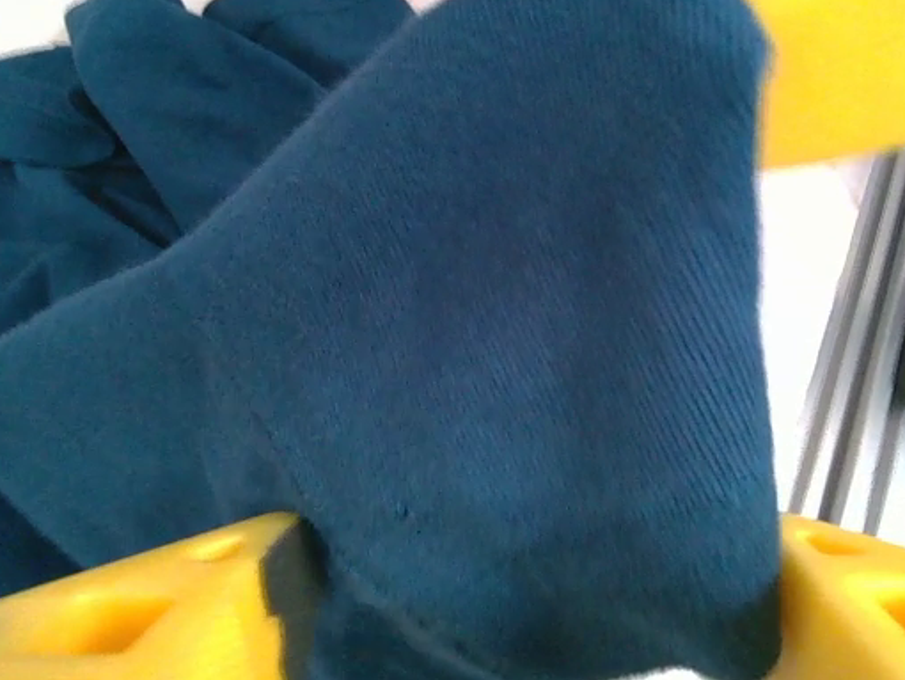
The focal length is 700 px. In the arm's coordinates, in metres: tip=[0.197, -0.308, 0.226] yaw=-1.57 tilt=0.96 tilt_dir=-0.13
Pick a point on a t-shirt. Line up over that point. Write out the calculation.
T-shirt: at (478, 343)
Where the gripper would land: (525, 548)
Gap right in the picture ≈ -0.010 m
Gap up in the picture ≈ 0.017 m
Picture right, in the arm's axes = (cos(yaw), sin(yaw)) = (cos(-1.57), sin(-1.57)) = (0.001, -1.000)
Picture up, in the arm's axes = (-sin(yaw), cos(yaw)) = (1.000, 0.001)
Move = gap right * picture right + gap up * picture up = -0.010 * (0.001, -1.000) + 0.017 * (1.000, 0.001) = (0.017, 0.010) m
Target = tip + move = (0.197, -0.308) + (0.017, 0.010) = (0.214, -0.298) m
Length of the move = sqrt(0.017^2 + 0.010^2) = 0.01972 m
Already lined up (within 0.02 m)? 0.01972 < 0.02, so yes
